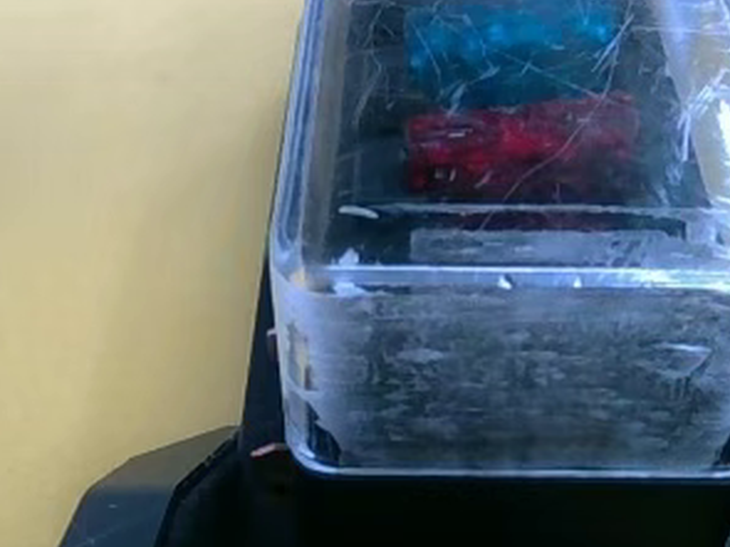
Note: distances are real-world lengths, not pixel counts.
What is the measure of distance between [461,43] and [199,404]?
0.158 ft

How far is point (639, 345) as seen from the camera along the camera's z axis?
0.069 metres

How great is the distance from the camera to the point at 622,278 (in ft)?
0.216

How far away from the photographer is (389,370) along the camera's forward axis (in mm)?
71

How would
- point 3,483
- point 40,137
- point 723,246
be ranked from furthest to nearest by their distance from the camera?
point 40,137, point 3,483, point 723,246

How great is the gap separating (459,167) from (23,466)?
0.060 metres

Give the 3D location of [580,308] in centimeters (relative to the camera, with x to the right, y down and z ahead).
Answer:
(1.5, 0.2, 6.7)

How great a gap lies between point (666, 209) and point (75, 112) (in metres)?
0.108

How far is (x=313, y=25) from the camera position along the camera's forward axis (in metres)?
0.093

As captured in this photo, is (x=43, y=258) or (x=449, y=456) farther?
(x=43, y=258)

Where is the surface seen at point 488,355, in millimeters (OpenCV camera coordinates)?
(9, 6, 70)

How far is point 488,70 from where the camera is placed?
0.085m

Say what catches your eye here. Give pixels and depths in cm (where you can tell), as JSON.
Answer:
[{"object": "clear cover", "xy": [548, 112]}, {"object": "small fuses", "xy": [481, 33], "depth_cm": 9.1}]

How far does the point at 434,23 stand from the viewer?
9.2 centimetres

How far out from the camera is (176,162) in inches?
5.59

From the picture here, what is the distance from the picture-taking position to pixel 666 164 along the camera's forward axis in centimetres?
7.4

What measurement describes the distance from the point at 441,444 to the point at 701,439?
2.0 centimetres

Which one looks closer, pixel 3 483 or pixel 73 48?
pixel 3 483
